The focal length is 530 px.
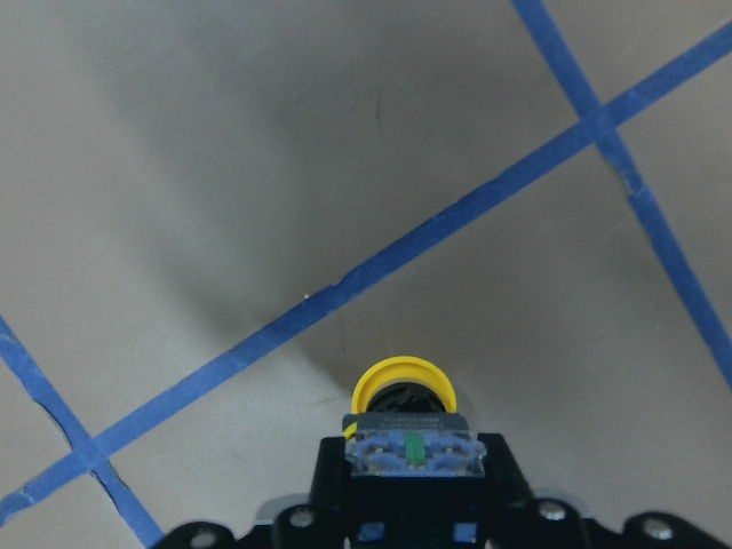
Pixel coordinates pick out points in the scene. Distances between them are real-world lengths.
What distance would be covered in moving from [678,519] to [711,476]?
158 mm

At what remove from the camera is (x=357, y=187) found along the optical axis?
0.684ft

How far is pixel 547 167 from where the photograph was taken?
0.21 m

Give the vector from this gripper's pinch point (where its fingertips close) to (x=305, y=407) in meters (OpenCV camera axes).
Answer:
(-0.038, -0.003, 0.058)

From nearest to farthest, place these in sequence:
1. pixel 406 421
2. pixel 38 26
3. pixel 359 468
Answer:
pixel 359 468 → pixel 406 421 → pixel 38 26

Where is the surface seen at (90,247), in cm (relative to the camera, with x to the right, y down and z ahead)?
(-10.8, -1.1, 20.7)

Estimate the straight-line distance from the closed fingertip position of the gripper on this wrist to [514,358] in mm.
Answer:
80

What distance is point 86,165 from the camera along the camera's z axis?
0.666ft

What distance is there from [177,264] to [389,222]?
8.5 cm

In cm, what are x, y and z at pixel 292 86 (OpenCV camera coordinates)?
(-2.9, -7.3, 20.3)

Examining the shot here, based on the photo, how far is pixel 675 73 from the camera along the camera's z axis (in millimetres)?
209

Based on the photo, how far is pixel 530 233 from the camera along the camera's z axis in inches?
8.42

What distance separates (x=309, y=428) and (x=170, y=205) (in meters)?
0.10

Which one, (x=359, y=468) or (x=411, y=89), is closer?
(x=359, y=468)

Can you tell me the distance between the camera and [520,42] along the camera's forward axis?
0.20 m

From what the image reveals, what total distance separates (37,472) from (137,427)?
1.80 inches

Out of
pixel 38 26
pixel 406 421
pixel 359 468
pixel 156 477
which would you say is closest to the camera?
pixel 359 468

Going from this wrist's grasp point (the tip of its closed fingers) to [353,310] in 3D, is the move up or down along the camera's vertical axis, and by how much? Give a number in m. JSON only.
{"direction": "up", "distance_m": 0.044}

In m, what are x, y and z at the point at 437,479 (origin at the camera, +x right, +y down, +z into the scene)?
(0.017, 0.050, 0.130)

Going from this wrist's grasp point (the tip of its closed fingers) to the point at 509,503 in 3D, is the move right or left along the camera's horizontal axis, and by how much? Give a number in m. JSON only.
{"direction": "right", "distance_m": 0.019}

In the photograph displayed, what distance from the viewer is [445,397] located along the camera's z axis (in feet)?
0.63

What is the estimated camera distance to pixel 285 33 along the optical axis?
0.20 m

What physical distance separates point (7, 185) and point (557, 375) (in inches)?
9.09

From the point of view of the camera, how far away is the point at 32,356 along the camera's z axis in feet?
0.69

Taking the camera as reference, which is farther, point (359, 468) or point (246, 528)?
point (246, 528)

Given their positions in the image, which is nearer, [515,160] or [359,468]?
[359,468]

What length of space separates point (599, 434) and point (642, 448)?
2.0cm
